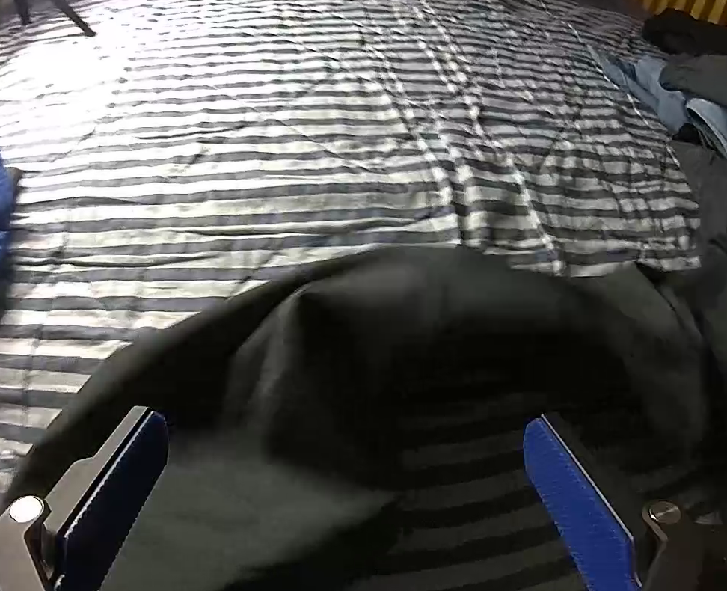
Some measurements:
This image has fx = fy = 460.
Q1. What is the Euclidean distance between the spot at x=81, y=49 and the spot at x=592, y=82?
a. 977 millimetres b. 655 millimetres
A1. b

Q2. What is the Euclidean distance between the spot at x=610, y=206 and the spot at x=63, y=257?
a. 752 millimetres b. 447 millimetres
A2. b

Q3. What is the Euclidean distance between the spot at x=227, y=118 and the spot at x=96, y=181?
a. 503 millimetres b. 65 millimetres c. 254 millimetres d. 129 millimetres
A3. d

